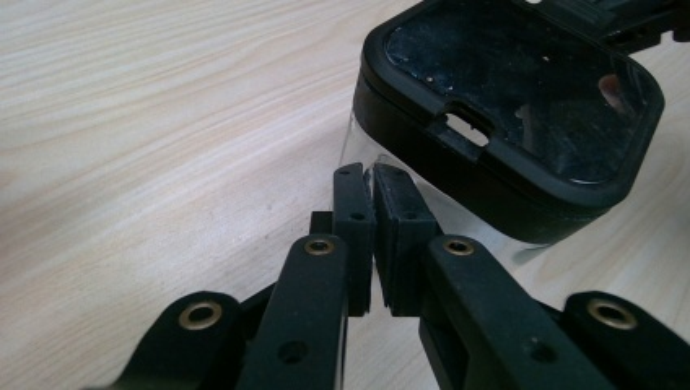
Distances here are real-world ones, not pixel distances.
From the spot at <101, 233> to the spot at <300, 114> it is 11 cm.
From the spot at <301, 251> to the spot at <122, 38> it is 21 cm.
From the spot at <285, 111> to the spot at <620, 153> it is 15 cm.
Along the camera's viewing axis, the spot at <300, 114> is 19 cm out.
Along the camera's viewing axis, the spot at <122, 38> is 20 cm out.
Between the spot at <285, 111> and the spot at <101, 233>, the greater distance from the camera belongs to the spot at <285, 111>.
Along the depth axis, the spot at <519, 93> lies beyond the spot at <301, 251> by 2 cm.
